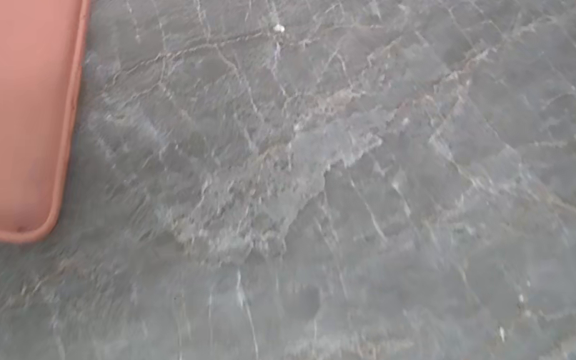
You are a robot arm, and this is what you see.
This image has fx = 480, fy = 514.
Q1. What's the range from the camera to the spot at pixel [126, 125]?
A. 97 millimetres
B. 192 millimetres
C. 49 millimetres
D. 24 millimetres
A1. B

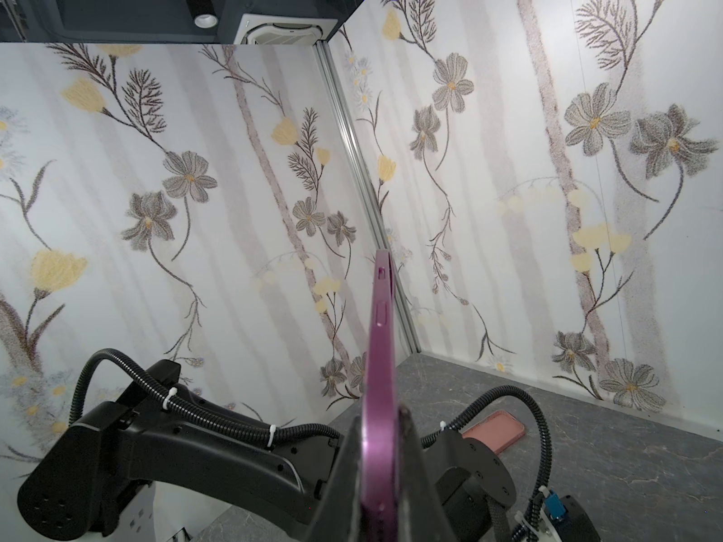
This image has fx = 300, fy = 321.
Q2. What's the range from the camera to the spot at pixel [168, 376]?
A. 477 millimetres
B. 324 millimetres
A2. B

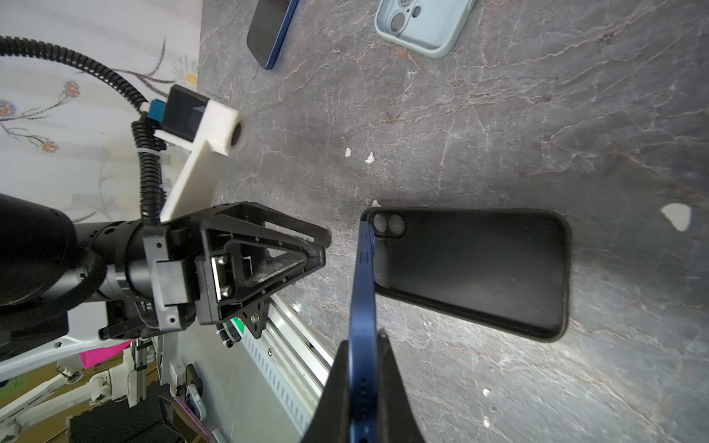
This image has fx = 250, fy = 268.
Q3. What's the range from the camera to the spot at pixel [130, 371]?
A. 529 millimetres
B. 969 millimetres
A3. B

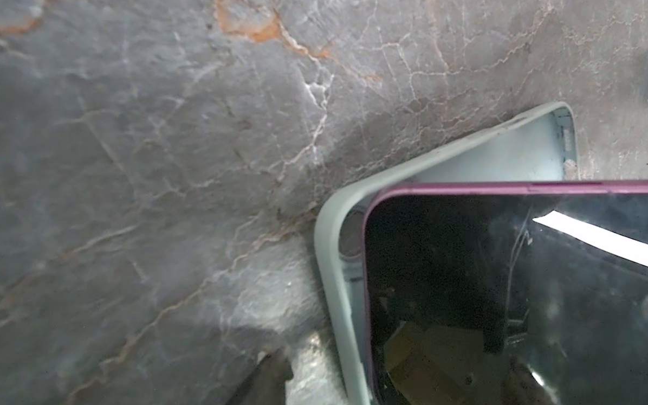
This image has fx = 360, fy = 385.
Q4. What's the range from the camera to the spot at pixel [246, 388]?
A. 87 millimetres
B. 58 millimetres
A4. A

